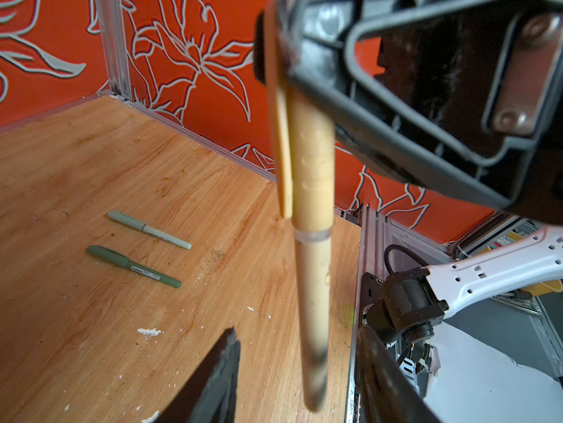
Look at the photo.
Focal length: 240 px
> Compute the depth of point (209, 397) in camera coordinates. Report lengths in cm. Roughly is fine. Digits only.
7
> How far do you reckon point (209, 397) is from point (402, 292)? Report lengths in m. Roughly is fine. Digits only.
0.35
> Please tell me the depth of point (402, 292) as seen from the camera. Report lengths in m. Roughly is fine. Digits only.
0.35
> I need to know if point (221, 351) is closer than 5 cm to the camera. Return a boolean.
false
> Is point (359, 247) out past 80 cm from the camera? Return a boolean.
false
